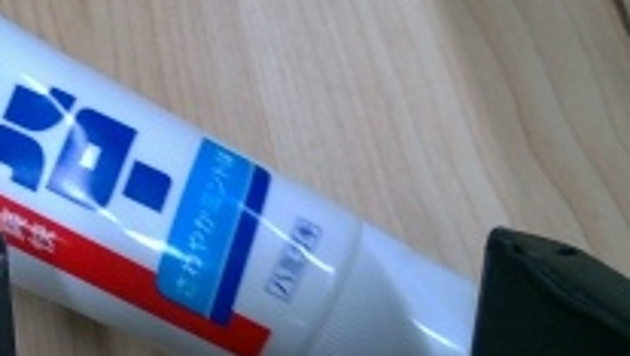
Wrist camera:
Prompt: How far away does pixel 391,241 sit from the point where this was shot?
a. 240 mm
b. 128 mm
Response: b

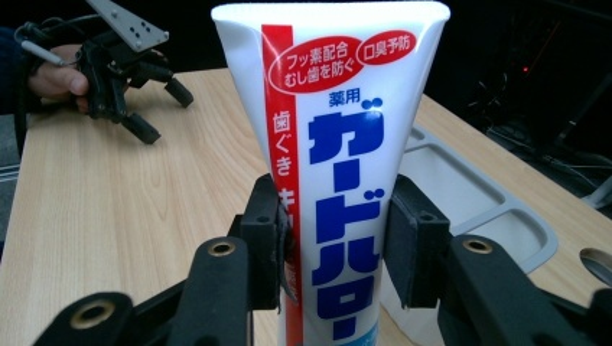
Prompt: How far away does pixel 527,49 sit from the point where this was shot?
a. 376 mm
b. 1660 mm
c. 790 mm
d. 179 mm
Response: b

